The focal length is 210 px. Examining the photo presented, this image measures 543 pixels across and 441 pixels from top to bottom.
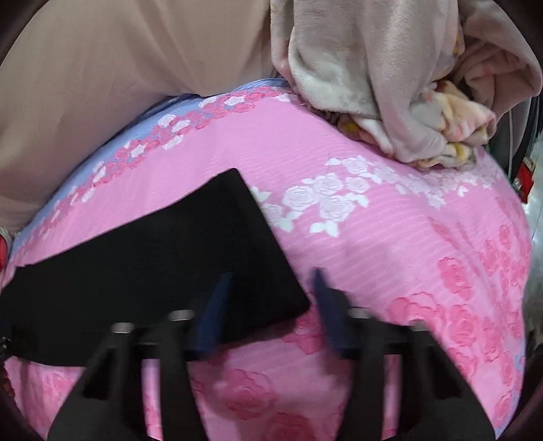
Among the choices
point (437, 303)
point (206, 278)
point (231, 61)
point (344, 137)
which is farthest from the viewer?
point (231, 61)

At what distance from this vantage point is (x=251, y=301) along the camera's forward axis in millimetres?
119

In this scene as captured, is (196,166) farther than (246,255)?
Yes

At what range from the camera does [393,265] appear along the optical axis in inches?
4.48

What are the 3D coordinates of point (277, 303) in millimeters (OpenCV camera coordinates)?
(4, 48, 115)

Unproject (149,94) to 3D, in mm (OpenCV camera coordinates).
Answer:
(-261, -274, 332)

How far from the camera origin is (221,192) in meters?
0.181

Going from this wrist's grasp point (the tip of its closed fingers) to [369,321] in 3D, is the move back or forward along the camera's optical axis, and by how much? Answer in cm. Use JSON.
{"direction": "back", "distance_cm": 5.8}

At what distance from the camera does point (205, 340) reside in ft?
0.216

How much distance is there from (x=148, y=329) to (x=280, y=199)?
0.132 metres

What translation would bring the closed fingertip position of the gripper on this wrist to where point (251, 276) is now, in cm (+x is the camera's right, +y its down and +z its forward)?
(-1.3, -0.2, 0.0)

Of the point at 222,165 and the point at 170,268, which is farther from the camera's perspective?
the point at 222,165

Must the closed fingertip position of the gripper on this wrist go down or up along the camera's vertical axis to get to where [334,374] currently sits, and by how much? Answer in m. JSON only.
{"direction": "down", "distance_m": 0.047}

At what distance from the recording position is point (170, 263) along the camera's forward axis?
14.7 cm

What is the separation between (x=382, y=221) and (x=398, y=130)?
14.0 cm

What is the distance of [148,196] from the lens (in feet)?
0.695

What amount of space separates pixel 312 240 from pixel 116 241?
187 mm

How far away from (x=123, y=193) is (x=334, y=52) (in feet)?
1.154

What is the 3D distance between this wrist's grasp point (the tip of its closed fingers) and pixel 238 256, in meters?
0.029

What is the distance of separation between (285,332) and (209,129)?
28.2 cm

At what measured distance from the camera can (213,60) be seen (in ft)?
0.987

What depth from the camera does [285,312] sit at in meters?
0.111

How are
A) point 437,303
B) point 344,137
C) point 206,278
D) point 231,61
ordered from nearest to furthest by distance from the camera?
point 437,303, point 206,278, point 344,137, point 231,61

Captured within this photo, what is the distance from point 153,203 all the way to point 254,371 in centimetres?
19.0

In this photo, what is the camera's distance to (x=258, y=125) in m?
0.255

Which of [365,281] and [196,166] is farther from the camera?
[196,166]

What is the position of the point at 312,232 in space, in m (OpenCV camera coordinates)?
(0.029, 0.007, 0.142)
